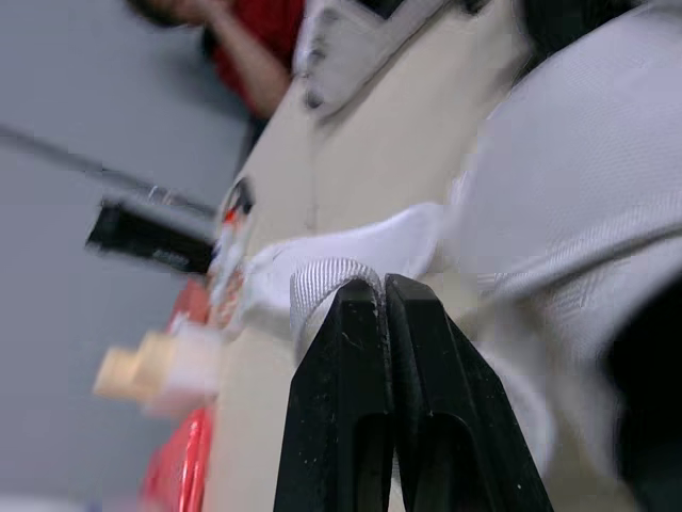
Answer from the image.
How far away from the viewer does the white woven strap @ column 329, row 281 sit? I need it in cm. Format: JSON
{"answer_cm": 9.8}
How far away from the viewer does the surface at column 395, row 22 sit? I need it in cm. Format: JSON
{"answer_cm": 34.6}
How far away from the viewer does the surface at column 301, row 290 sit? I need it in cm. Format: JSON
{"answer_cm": 10.1}
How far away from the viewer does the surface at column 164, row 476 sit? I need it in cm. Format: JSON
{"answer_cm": 45.2}
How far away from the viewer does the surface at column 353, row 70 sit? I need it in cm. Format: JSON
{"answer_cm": 39.3}
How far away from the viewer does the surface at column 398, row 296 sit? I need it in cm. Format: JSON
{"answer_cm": 8.2}
